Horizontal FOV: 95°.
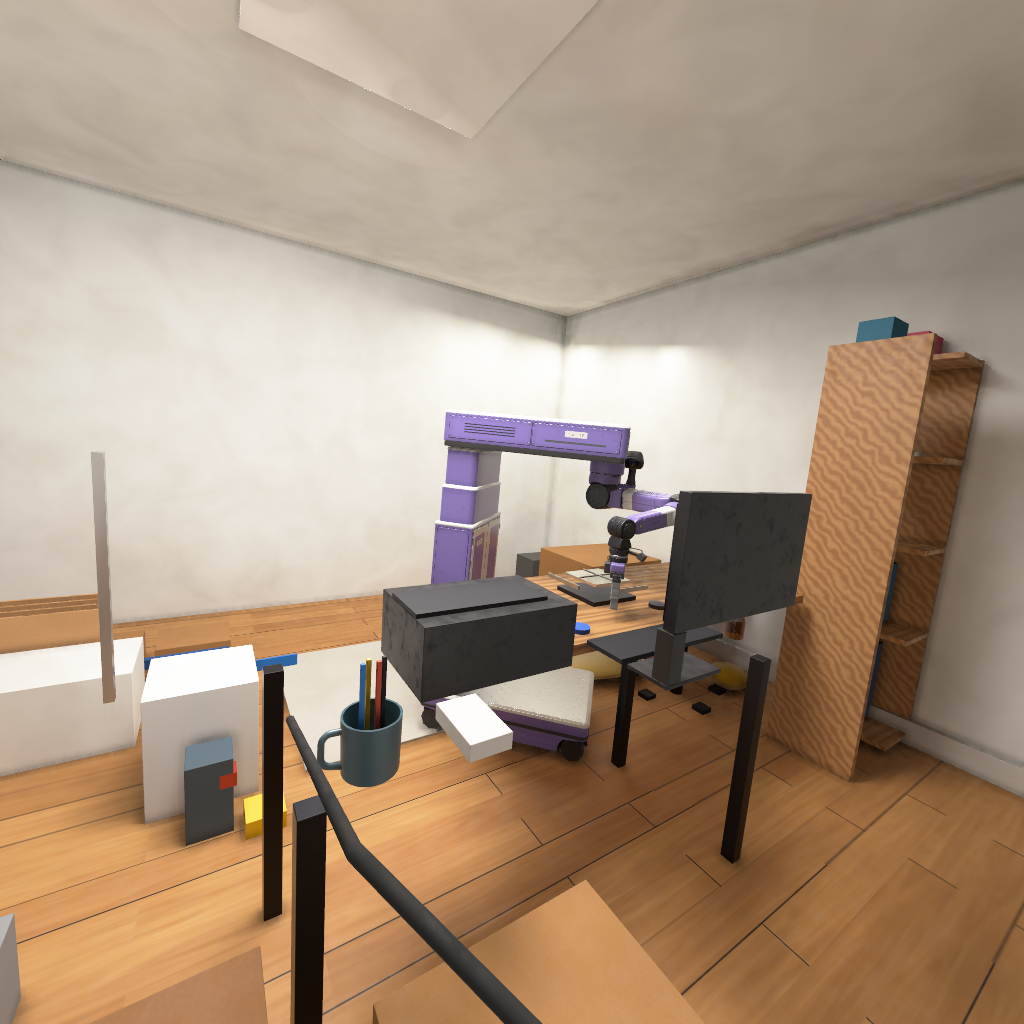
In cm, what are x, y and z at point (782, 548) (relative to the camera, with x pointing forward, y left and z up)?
(132.2, -76.6, -10.3)

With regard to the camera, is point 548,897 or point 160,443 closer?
point 548,897

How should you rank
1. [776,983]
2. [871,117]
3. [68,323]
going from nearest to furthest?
[776,983], [871,117], [68,323]

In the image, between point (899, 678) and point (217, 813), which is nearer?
point (217, 813)

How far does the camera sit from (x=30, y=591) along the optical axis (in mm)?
2762

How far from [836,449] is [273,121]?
2.784 meters

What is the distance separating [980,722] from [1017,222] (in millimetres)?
2200

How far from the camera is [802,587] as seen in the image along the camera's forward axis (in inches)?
84.32

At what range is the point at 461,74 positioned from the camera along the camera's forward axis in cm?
163.2

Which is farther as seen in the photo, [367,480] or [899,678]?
[367,480]

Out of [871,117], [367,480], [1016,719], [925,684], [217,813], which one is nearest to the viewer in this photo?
[217,813]

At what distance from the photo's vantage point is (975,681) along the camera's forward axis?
213.0 cm

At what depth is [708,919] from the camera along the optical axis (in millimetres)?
1354

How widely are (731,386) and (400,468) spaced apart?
2542 millimetres

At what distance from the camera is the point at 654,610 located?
172.1 cm

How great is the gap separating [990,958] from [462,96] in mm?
3207

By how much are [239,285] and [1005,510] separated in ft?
14.274

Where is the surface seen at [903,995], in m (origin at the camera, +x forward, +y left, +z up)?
(1.194, -1.001, -1.236)

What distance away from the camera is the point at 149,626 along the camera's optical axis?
3001 mm

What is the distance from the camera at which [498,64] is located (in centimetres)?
157.7

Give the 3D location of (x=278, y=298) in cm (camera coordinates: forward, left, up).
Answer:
(320.7, 160.4, 146.7)

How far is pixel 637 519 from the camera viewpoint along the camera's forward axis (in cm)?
159.4

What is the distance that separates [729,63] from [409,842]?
9.050ft
